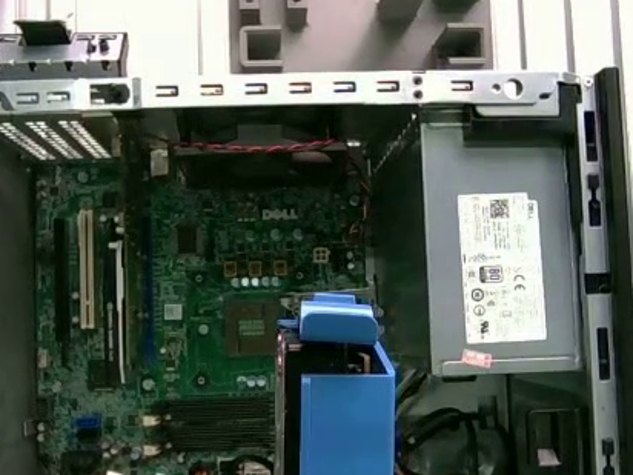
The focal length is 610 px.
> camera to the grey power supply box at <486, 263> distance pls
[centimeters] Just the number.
32.1
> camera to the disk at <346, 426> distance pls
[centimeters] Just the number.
11.7
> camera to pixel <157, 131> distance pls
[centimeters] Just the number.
33.1
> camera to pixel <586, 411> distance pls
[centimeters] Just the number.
31.5
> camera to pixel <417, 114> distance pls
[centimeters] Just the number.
33.2
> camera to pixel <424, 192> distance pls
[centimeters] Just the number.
32.4
